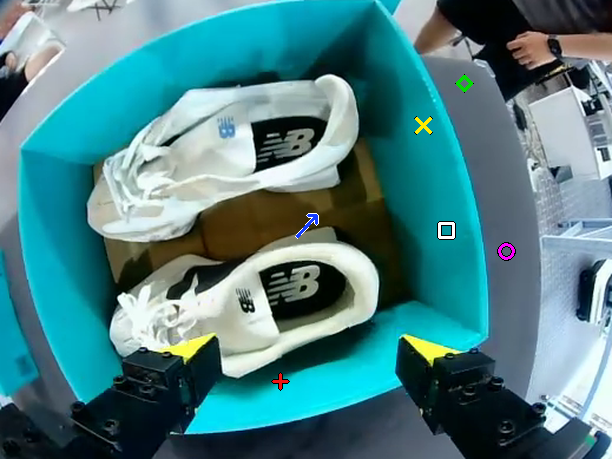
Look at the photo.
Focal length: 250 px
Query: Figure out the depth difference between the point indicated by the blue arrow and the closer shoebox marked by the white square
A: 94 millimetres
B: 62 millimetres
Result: A
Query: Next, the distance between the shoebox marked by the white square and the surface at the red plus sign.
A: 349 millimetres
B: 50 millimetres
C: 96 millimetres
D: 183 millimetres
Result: D
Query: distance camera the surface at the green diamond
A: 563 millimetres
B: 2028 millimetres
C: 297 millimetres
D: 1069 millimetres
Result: C
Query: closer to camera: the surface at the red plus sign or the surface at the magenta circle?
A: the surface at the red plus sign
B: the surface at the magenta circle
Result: A
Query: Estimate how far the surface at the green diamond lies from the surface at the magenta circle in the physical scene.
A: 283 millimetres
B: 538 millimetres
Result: A
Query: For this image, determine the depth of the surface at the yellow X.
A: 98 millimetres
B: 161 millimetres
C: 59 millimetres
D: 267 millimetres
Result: B
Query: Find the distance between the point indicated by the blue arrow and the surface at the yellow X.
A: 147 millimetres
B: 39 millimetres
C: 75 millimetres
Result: A
